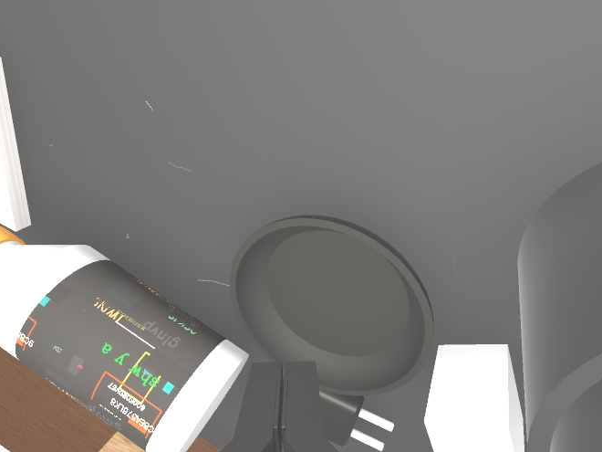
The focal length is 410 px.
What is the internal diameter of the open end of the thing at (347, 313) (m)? 0.088
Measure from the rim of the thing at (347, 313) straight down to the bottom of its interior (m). 0.014
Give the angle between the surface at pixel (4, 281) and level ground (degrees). 55
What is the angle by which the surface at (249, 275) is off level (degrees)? 55
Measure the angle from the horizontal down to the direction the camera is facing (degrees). 54
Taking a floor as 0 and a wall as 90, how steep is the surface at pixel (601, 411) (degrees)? 90
